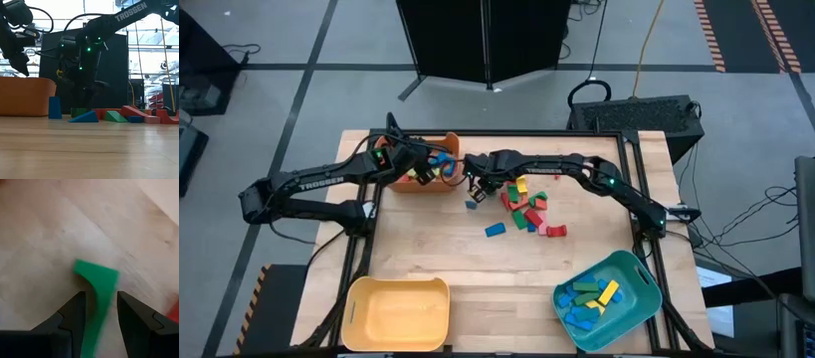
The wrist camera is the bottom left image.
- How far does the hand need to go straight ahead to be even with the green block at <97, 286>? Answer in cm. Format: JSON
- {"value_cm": 0.8}
